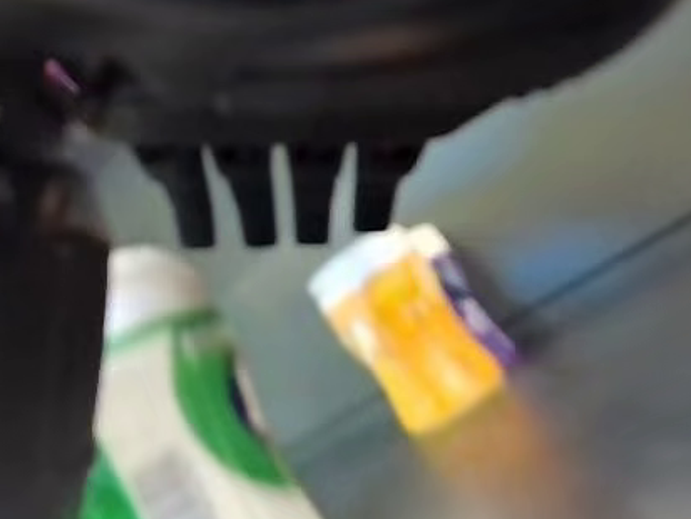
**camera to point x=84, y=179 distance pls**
3 inches

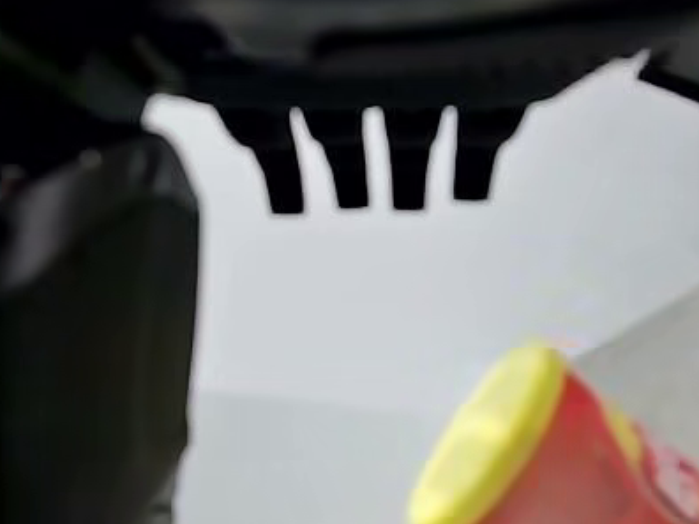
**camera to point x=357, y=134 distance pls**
5 inches

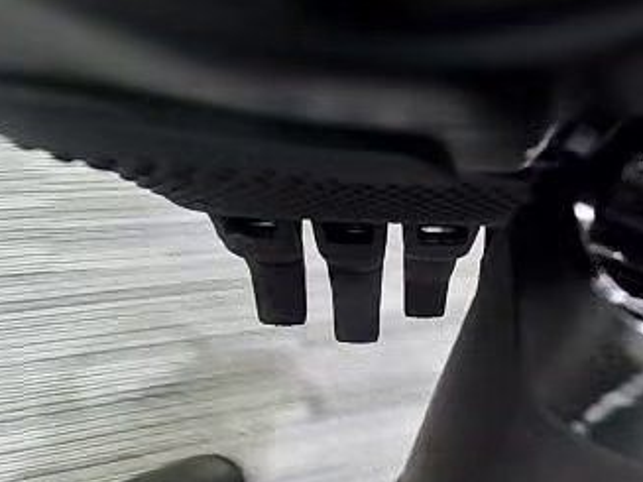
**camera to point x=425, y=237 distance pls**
5 inches

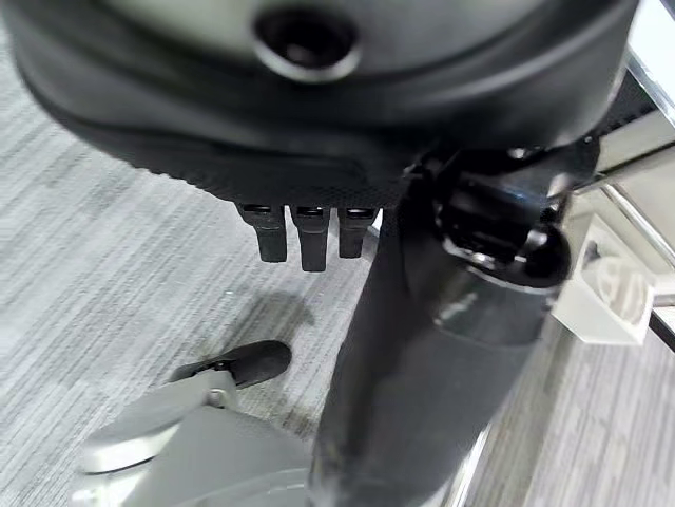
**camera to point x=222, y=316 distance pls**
23 inches

